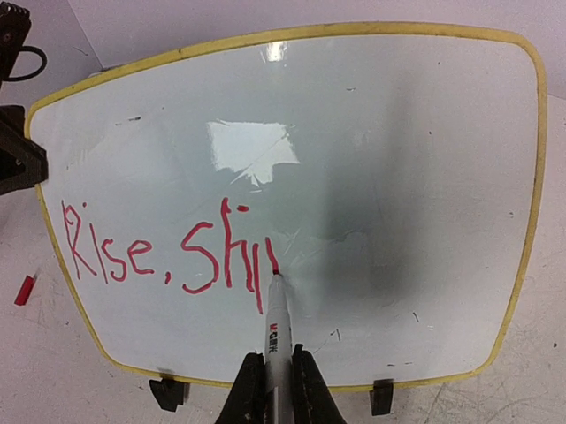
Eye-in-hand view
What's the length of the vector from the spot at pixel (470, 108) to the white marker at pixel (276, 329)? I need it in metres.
Estimated: 0.12 m.
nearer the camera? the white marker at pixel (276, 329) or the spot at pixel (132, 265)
Closer: the white marker at pixel (276, 329)
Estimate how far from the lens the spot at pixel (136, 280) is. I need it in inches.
About 7 in.
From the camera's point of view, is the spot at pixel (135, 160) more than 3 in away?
Yes
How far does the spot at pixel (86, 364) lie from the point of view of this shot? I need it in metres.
It's roughly 0.24 m from the lens.
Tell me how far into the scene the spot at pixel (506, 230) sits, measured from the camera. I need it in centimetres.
Estimated at 13 cm.
